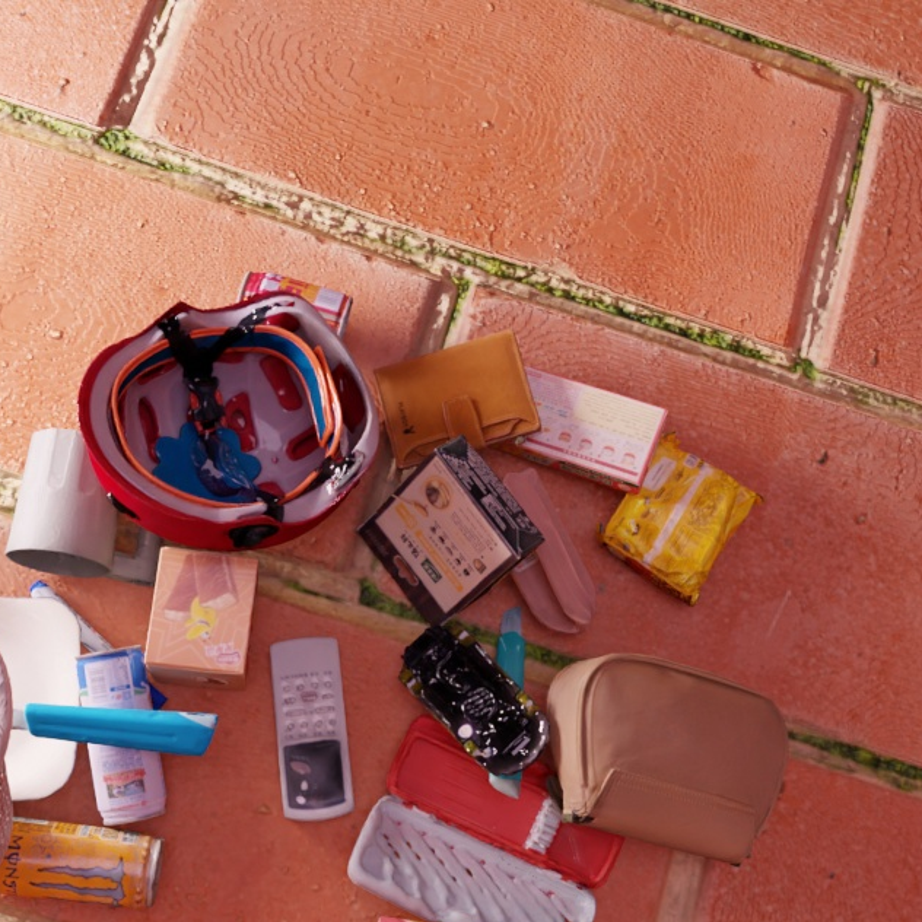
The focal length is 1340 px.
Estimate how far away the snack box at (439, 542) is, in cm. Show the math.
Opposite edges: (392, 579), (505, 486)
True size ≈ 12.3 cm
Size in pixels = √((505 - 392)² + (579 - 486)²) = 146 px
Distance = focal length · true size / size in pixels = 1340 · 12.3 / 146 = 112.9 cm
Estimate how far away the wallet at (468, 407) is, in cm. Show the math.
Opposite edges: (383, 423), (528, 380)
True size ≈ 13.1 cm
Size in pixels = √((528 - 383)² + (423 - 380)²) = 151 px
Distance = focal length · true size / size in pixels = 1340 · 13.1 / 151 = 116.3 cm
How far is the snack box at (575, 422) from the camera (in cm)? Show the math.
Opposite edges: (524, 371), (666, 417)
True size ≈ 13.1 cm
Size in pixels = √((666 - 524)² + (417 - 371)²) = 149 px
Distance = focal length · true size / size in pixels = 1340 · 13.1 / 149 = 117.8 cm
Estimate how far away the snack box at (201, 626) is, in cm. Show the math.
Opposite edges: (208, 551), (191, 684)
True size ≈ 10.7 cm
Size in pixels = √((208 - 191)² + (684 - 551)²) = 134 px
Distance = focal length · true size / size in pixels = 1340 · 10.7 / 134 = 107.0 cm
